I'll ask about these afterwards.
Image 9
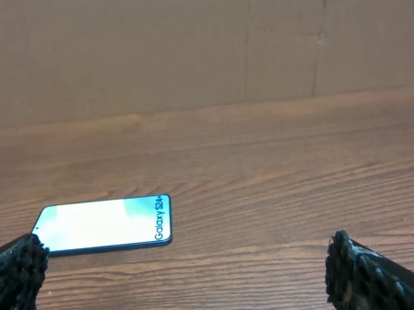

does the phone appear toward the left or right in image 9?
left
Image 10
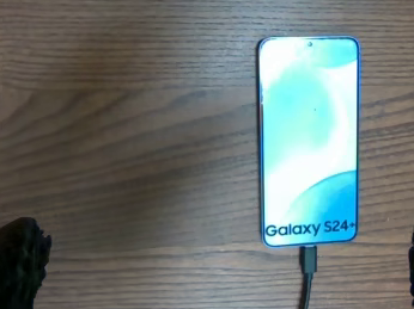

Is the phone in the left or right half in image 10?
right
